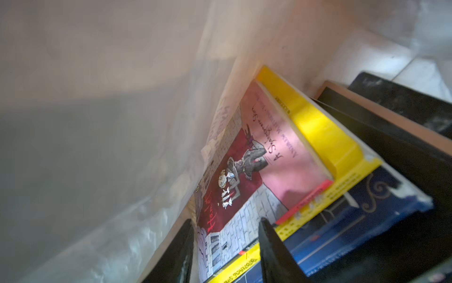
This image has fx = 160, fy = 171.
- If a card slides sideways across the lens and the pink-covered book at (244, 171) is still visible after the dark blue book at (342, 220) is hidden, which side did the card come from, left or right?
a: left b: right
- b
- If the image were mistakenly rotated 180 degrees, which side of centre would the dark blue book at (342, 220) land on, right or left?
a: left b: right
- a
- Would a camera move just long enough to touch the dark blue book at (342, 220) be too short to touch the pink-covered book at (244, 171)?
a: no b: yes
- b
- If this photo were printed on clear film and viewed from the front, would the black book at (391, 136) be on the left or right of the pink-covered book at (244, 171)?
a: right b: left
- a
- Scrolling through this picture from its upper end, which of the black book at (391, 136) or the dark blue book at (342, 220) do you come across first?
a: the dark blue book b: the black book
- b
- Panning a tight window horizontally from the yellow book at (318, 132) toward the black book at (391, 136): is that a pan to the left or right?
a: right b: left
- a
